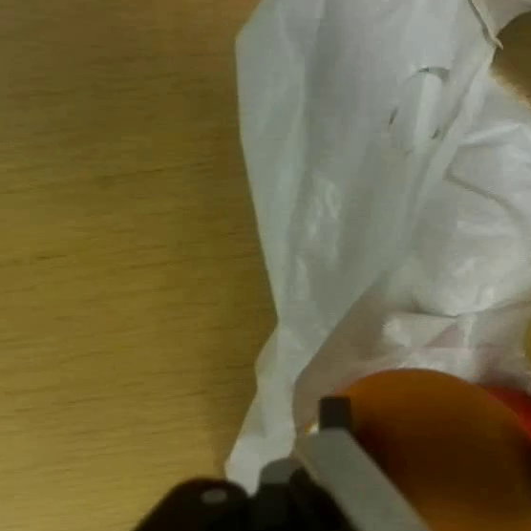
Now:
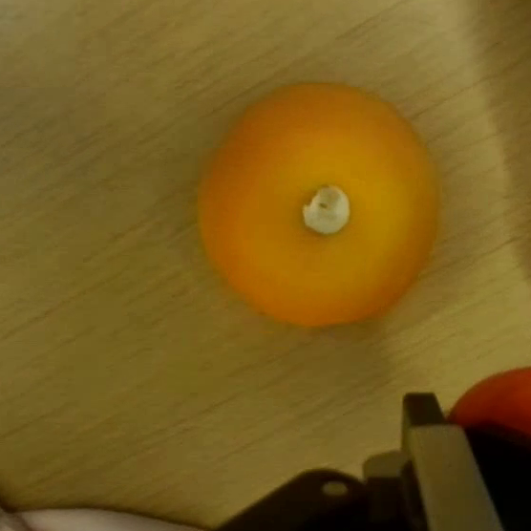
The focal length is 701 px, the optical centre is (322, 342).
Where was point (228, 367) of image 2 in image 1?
out of view
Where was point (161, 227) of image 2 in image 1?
out of view
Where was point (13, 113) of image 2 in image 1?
out of view
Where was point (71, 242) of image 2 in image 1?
out of view
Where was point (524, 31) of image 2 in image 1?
[251, 228]
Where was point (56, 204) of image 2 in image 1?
out of view
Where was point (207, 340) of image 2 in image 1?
out of view
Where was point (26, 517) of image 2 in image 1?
out of view
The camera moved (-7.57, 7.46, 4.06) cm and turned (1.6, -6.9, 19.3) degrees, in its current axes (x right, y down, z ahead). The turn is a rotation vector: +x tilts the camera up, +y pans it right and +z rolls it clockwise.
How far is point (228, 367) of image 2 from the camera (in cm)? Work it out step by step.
Same point in image 1: out of view, so can't triangulate
Depth: about 27.3 cm
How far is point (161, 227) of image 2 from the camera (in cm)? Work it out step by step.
Same point in image 1: out of view, so can't triangulate
Depth: about 25.8 cm
